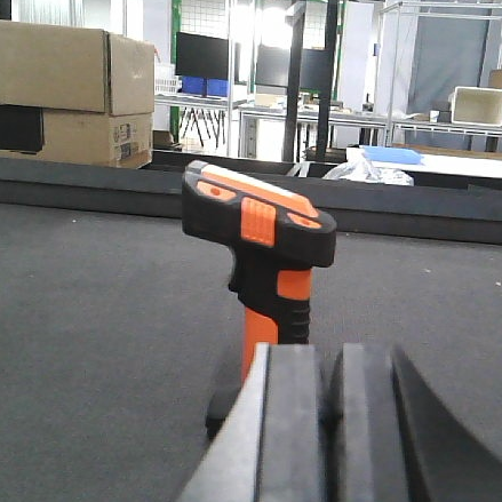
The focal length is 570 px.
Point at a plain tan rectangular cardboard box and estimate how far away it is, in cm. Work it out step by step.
Pixel: (20, 64)
Opposite edges: (54, 108), (61, 27)
Size in pixels = √((61 − 54)² + (108 − 27)²) = 81 px
Real size ≈ 13.0 cm
Distance from the camera = focal length × real size / size in pixels = 570 × 13.0 / 81 = 91.5 cm
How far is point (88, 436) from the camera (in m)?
0.388
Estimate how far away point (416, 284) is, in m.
0.736
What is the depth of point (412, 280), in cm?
74.4
